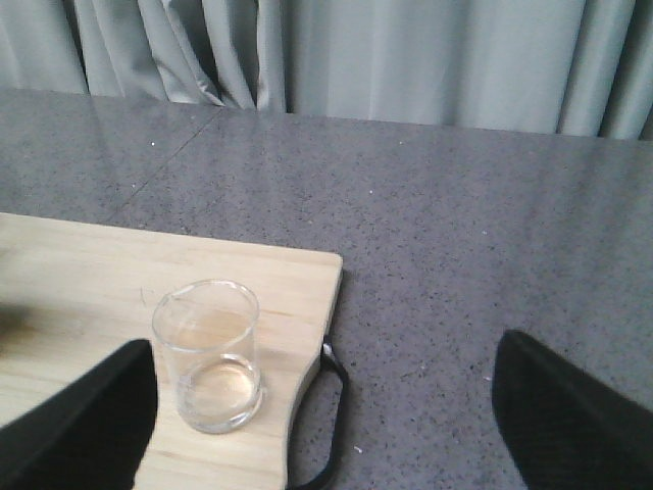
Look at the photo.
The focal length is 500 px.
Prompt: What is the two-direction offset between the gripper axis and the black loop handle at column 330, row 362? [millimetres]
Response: 1 millimetre to the right and 107 millimetres down

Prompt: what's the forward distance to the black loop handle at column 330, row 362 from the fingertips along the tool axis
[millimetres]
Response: 156 millimetres

